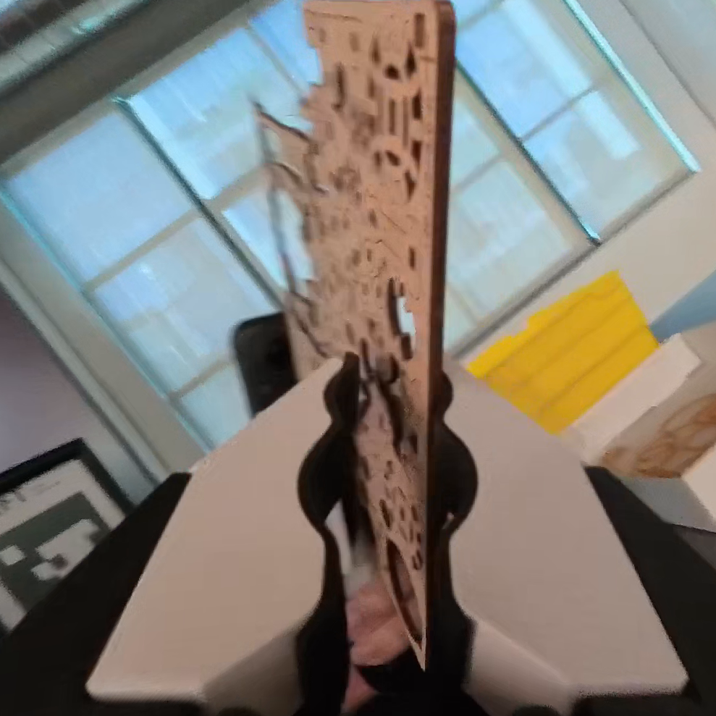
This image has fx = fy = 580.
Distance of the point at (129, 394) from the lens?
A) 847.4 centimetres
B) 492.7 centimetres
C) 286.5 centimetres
C
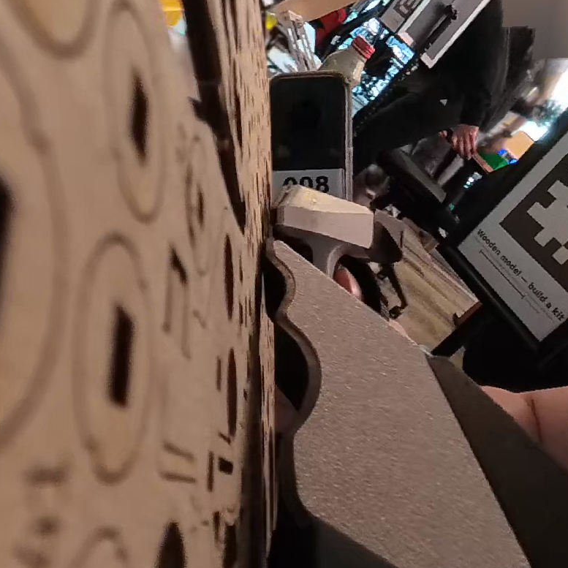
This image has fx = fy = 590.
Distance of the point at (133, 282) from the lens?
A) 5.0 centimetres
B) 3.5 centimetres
A
